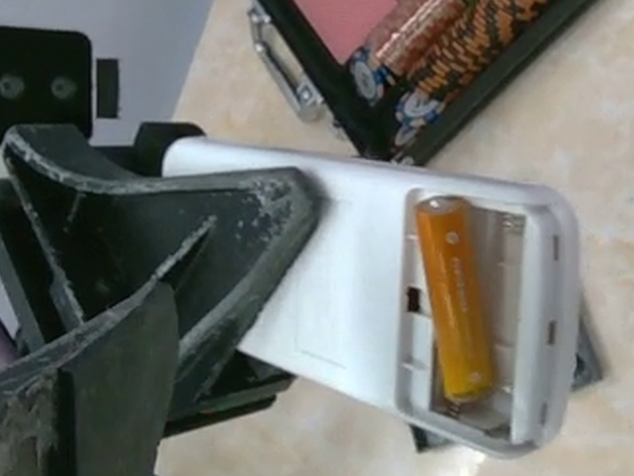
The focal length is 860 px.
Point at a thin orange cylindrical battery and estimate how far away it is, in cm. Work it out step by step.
Pixel: (443, 212)
Edge pixels: (439, 198), (472, 399)
Size in the image = √((472 - 439)² + (399 - 198)²) = 204 px
True size ≈ 4.0 cm
Depth = focal length × true size / size in the image = 860 × 4.0 / 204 = 16.9 cm
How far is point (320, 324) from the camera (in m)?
0.196
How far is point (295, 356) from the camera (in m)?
0.203
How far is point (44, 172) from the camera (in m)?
0.240
